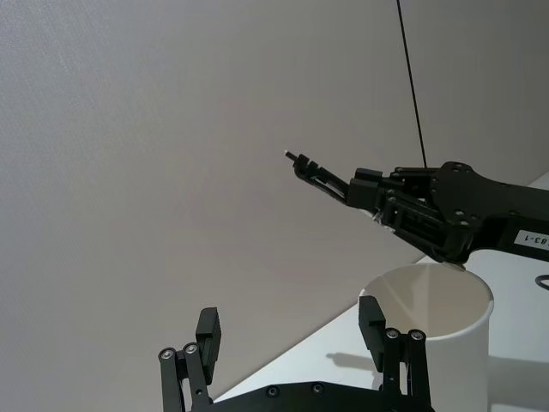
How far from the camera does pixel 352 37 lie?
376 mm

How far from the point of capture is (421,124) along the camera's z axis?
449 millimetres

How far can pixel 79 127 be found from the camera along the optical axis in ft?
0.869

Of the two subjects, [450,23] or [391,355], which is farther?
[450,23]

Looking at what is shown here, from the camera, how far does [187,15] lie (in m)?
0.292

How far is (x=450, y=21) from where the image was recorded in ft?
1.460

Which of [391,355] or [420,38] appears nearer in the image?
[391,355]

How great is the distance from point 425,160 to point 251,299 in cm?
29.9

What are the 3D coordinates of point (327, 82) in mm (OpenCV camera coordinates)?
(56, -129, 369)

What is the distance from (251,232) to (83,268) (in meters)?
0.155

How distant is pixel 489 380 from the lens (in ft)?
0.947

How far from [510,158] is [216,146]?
51.4 centimetres

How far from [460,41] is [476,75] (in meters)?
0.060

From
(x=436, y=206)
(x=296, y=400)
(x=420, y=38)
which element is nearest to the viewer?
(x=296, y=400)

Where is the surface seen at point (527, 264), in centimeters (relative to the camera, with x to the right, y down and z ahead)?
(31.3, 7.9, 41.5)

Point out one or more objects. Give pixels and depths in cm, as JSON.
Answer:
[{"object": "wall", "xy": [129, 129], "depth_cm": 28.2}]

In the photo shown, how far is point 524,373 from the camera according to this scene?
0.285m

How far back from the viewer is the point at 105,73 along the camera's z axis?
268 millimetres
